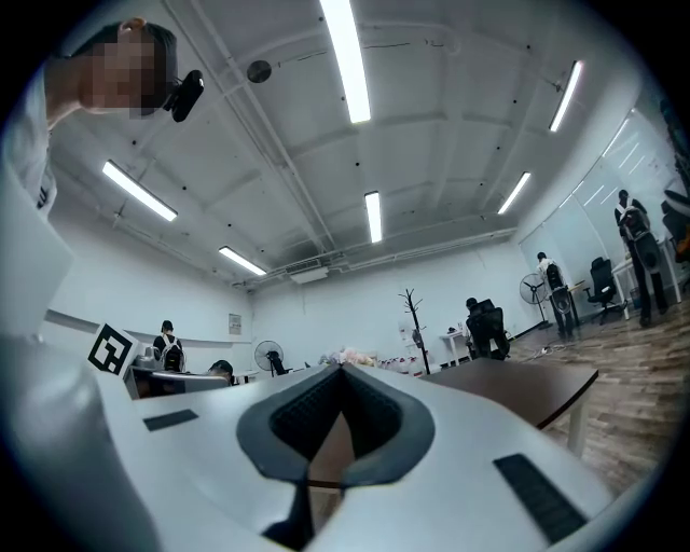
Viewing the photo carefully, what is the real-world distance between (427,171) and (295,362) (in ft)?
16.474

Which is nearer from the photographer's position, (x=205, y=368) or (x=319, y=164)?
(x=319, y=164)

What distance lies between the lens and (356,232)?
12.326 ft

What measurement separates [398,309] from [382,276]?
88.2cm

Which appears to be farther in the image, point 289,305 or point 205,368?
point 289,305

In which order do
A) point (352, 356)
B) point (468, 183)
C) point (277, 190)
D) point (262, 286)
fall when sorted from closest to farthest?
point (352, 356) < point (277, 190) < point (468, 183) < point (262, 286)

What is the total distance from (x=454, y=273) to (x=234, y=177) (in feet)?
15.365

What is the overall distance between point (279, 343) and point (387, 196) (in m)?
4.233

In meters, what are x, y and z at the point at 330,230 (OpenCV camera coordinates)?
(-0.329, -1.165, 3.498)

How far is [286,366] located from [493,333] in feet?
13.659

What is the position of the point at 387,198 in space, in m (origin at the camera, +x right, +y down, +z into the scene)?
(0.857, -1.705, 3.042)

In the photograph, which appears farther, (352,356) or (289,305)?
(289,305)

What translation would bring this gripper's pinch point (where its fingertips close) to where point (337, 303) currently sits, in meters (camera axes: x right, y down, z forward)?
(-0.169, 0.445, 3.796)

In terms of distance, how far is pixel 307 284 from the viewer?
4.250 metres

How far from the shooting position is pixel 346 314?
377.4cm

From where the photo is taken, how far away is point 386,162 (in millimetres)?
2303

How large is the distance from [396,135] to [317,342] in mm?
4285

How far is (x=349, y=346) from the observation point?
3523 millimetres

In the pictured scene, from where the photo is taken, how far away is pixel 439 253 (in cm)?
370.4

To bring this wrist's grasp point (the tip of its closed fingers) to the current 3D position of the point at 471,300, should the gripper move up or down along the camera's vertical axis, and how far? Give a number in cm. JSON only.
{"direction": "down", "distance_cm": 20.6}

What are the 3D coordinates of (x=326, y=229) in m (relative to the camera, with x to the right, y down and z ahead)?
(-0.381, -1.069, 3.136)

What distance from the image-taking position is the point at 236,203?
2224 millimetres

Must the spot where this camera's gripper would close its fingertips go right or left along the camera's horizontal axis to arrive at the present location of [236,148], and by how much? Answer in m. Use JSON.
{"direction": "left", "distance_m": 1.390}

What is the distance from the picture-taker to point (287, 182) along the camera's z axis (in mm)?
2203

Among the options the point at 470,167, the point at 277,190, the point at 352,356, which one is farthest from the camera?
the point at 470,167

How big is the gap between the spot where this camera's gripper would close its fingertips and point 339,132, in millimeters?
2646

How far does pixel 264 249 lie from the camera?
3.411 meters
